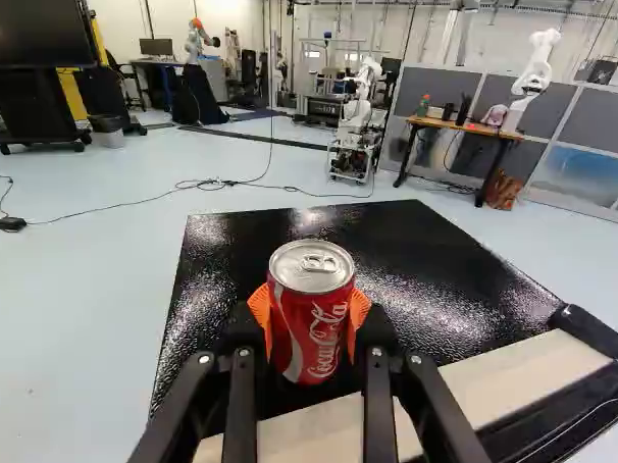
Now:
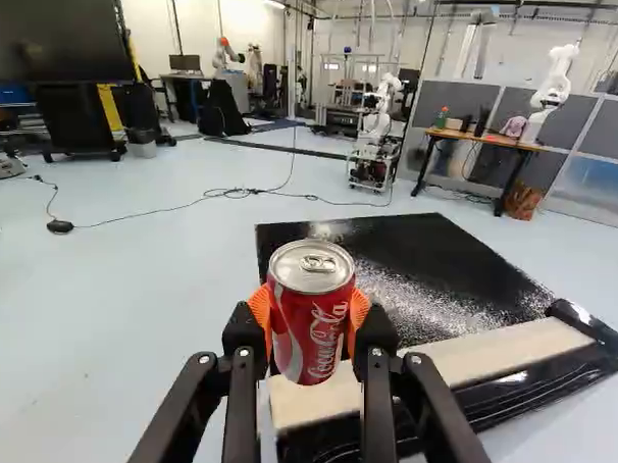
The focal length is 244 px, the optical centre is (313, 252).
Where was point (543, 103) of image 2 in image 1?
[524, 90]
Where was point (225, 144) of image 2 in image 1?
[201, 133]
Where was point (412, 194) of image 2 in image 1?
[395, 185]
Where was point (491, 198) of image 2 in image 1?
[472, 189]
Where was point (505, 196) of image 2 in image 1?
[486, 186]
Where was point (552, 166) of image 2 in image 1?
[532, 156]
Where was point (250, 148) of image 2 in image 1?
[227, 138]
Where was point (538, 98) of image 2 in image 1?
[520, 85]
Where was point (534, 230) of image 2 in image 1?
[516, 221]
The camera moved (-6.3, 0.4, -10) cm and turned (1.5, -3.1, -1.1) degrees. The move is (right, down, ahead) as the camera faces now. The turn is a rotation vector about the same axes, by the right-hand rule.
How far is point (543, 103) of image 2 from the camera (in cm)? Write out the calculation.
Same point in image 1: (524, 90)
Lens distortion: too large to triangulate
Depth ≈ 196.8 cm
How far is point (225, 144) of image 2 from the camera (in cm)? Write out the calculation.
Same point in image 1: (201, 133)
Lens distortion: small
With the camera's turn undone = (201, 133) rotated by (-1.5, 3.1, 1.1) degrees = (220, 141)
Parallax in x = 220 - 225 = -5 px, too small to triangulate
Depth ≈ 455.0 cm
